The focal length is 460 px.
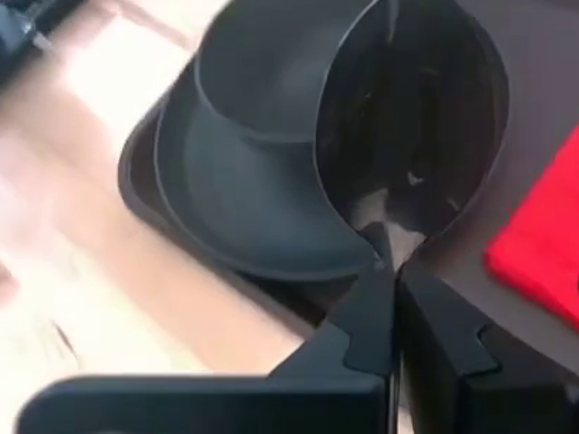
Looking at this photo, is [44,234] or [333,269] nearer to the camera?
[333,269]

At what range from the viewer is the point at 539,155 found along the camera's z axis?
0.290 meters

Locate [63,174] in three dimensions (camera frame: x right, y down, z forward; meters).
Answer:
(-0.197, -0.038, 0.432)

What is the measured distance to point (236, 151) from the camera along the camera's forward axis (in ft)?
1.152

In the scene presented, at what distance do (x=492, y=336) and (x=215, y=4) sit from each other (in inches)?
18.90

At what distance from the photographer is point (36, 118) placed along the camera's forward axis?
0.482 metres

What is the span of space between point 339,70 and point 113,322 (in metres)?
0.299

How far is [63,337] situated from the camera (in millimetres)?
354

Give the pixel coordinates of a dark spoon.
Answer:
[414, 103]

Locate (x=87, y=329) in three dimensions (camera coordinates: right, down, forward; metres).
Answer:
(-0.143, 0.080, 0.350)

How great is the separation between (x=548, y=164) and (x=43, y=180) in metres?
0.416

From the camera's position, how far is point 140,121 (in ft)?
1.332

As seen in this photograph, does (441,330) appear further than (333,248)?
No

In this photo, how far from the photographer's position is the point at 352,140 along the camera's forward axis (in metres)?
0.103

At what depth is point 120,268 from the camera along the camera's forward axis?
365mm

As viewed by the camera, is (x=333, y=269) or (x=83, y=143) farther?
(x=83, y=143)

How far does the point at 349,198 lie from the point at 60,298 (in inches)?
13.00

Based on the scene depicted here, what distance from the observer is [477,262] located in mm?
274
